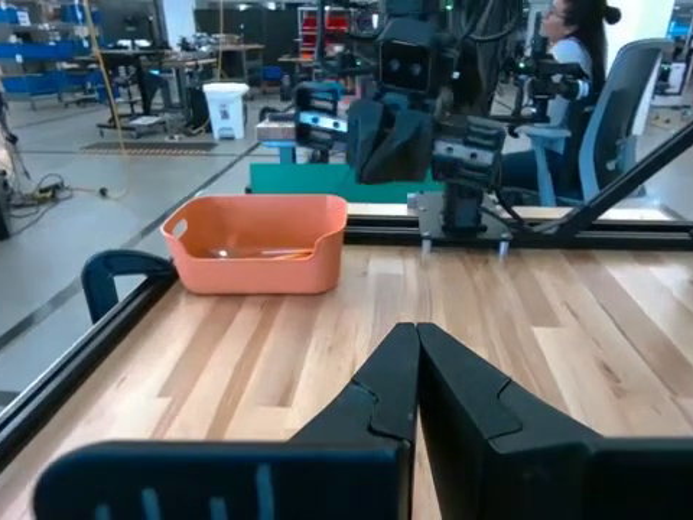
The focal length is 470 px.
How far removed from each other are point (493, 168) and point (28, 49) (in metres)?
5.93

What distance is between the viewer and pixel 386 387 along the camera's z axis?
7.1 cm

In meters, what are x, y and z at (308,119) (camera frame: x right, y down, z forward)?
(-0.033, -0.126, 0.422)

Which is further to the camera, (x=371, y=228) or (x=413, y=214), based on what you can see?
(x=413, y=214)

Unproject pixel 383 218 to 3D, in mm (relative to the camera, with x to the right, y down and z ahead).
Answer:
(58, -64, 722)

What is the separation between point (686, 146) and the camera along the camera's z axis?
0.57m

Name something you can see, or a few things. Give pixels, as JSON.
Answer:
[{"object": "person", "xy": [568, 29]}]

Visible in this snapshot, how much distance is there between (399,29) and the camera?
370 millimetres

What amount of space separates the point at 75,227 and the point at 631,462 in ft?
12.19

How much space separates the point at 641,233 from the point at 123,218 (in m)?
3.38

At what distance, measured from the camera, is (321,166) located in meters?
1.62

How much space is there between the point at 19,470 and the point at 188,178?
4182 millimetres

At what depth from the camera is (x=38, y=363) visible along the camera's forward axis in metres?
1.93

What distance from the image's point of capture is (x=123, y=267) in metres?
0.56

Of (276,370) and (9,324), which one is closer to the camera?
(276,370)

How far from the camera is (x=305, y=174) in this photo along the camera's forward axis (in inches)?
64.54

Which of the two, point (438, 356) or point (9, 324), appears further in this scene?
point (9, 324)

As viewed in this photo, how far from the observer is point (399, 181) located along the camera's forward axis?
1.240ft
